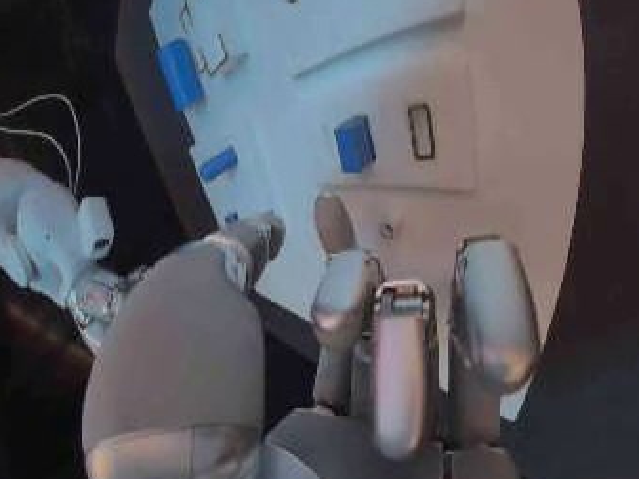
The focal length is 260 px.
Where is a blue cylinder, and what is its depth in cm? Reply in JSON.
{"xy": [176, 62], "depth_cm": 21.1}
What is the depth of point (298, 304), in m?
0.339
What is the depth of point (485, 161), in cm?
10.4
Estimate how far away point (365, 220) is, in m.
0.182
